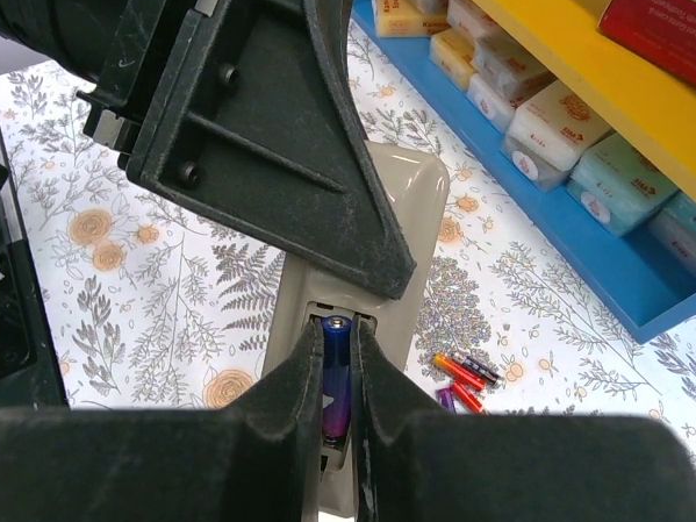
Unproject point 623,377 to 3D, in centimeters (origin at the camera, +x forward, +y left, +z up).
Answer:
(36.4, -22.2, -9.3)

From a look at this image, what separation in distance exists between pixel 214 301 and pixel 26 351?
6.01 inches

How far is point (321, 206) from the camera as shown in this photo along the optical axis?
0.14m

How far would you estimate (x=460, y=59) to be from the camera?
48.7 centimetres

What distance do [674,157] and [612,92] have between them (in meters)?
0.06

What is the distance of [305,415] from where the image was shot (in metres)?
0.08

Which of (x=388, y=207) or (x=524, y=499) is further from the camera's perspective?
(x=388, y=207)

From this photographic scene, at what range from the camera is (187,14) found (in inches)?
4.71

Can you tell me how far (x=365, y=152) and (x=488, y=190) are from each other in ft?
1.15

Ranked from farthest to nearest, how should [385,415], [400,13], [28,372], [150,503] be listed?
[400,13] > [28,372] > [385,415] > [150,503]

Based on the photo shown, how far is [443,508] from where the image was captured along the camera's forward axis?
3.1 centimetres

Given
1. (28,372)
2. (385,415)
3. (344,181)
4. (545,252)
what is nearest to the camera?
(385,415)

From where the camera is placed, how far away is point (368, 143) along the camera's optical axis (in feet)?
0.48

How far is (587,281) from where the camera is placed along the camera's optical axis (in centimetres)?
40.3

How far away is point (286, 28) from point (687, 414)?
402 mm

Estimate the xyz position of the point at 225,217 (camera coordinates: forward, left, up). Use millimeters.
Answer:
(132, 35, 12)

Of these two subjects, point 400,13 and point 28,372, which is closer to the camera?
point 28,372

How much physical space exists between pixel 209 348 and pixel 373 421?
324 mm

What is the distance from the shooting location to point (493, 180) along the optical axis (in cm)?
46.0

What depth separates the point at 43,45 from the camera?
0.493 feet

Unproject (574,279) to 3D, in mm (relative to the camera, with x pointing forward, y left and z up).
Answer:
(406, -202, -17)

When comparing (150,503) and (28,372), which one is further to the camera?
(28,372)

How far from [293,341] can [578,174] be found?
1.147ft
